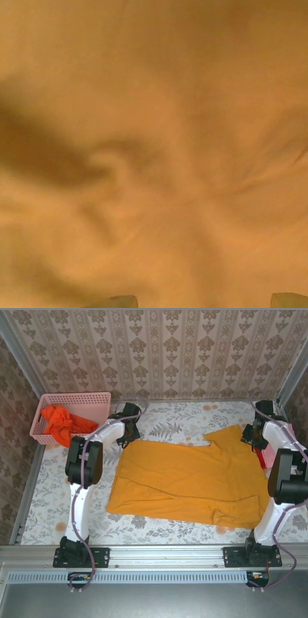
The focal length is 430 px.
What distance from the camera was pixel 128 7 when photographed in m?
0.191

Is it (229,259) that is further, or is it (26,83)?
(26,83)

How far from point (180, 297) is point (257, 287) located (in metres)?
0.034

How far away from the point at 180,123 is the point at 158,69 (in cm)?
2.6

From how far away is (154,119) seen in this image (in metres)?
0.190

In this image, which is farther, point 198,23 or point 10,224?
point 10,224

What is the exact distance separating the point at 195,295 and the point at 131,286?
0.029m

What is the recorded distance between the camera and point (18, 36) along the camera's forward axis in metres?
0.205

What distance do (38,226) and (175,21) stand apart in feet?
0.369

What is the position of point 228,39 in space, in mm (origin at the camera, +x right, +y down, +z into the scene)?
(31, -49, 180)

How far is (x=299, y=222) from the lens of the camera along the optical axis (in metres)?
0.176

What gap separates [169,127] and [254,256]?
0.067 meters

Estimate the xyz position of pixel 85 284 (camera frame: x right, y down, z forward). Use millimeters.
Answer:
(-31, 60, 202)

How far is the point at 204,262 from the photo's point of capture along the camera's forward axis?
18.8 cm

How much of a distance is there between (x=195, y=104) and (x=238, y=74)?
22 mm

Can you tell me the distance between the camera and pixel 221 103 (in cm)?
18.2

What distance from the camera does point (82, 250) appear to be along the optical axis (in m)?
0.202

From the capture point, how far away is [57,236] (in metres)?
0.205

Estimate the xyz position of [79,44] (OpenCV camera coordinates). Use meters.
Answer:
(-0.033, -0.049, 0.197)

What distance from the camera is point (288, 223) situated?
0.177 m
